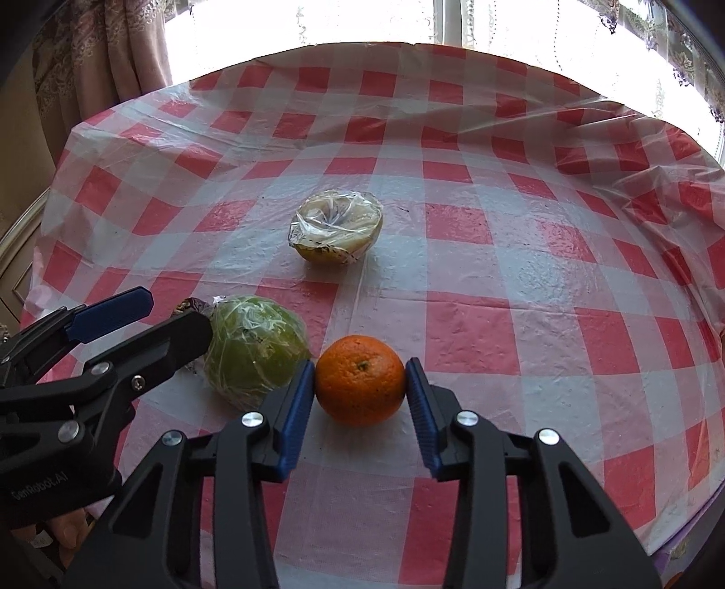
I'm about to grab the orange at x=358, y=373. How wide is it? 3.7 cm.
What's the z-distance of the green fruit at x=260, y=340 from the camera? 12.1 cm.
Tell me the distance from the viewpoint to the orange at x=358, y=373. 10.8 cm.
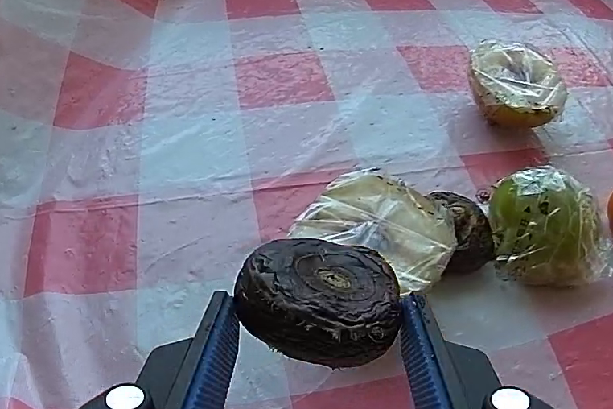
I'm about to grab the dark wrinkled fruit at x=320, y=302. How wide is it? 3.9 cm.
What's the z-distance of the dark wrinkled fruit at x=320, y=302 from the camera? 10.9 cm.
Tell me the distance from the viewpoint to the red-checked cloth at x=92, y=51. 29.1 cm.
